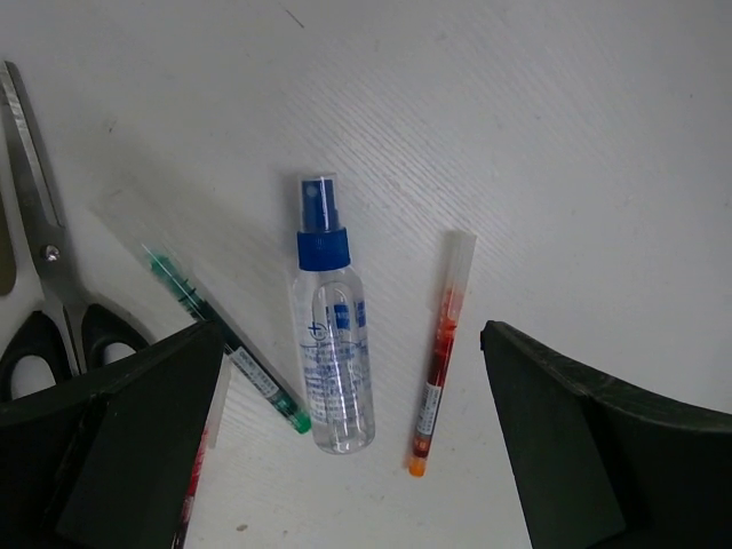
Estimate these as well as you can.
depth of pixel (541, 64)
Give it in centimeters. 22.1 cm.
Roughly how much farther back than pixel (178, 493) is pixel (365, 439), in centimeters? 11.9 cm.
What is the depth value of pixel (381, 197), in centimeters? 21.5 cm.
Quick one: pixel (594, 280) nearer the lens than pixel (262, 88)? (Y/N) N.
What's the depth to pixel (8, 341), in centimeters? 18.6 cm.
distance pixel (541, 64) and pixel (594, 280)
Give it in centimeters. 12.5 cm.
